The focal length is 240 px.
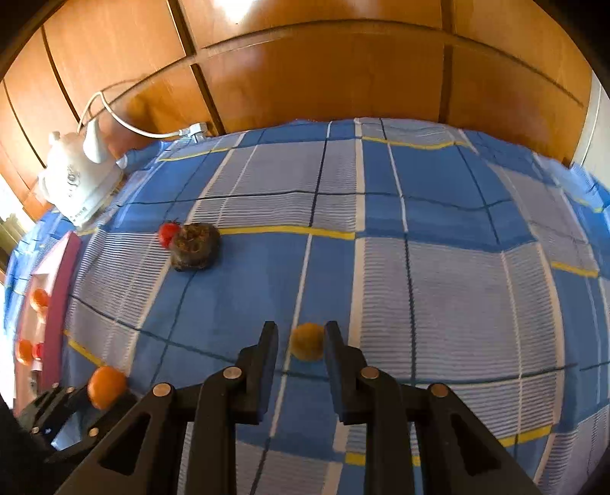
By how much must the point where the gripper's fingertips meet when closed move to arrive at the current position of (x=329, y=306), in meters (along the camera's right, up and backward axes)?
(0.018, 0.010, -0.024)

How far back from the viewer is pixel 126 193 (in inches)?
11.87

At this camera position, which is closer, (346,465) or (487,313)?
(346,465)

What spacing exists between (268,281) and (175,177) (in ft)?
0.780

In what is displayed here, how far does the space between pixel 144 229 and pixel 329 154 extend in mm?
236

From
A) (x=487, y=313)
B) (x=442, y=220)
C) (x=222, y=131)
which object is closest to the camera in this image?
(x=487, y=313)

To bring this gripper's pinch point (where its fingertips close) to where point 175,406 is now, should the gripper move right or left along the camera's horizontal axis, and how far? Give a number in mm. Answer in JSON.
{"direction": "left", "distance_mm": 43}

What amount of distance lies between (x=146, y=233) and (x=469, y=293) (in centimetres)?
31.9

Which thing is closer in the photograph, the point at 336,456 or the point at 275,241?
the point at 336,456

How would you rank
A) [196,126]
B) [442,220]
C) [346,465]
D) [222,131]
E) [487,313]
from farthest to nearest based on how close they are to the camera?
1. [222,131]
2. [196,126]
3. [442,220]
4. [487,313]
5. [346,465]

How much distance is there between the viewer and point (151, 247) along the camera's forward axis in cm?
21.5

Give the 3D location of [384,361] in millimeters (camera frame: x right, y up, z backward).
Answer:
(50, -57, -125)

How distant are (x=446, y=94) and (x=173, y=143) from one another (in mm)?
496

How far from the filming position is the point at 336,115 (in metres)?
0.318

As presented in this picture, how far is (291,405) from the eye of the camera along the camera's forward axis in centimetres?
12.2

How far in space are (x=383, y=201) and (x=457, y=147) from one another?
15.1 cm

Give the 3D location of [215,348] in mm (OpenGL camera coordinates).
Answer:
(-58, -57, -148)

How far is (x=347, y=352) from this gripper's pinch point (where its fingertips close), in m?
0.040

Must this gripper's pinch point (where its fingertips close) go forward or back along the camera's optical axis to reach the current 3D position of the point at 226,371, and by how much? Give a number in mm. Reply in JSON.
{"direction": "back", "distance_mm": 52}

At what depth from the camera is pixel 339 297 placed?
155 millimetres

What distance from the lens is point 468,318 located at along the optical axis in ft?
0.421

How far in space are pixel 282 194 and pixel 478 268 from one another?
0.189 meters

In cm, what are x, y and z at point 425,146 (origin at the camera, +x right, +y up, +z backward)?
(15.7, 14.9, -23.5)

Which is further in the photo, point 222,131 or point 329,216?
point 222,131

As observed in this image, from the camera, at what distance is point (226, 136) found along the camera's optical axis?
0.338 metres

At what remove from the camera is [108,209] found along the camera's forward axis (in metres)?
0.294

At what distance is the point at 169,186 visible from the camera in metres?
0.275
